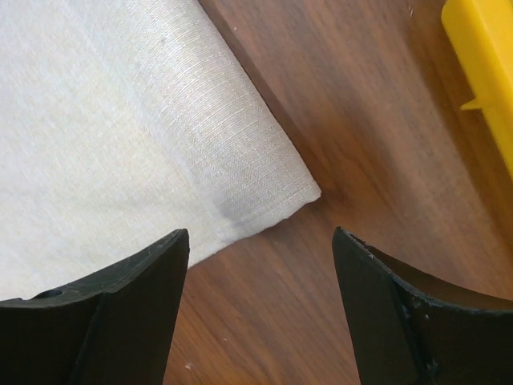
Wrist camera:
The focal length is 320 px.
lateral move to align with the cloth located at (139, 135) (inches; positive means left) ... 3
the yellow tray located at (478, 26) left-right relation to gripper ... right
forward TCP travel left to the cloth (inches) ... 3
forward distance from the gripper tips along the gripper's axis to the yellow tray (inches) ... 1
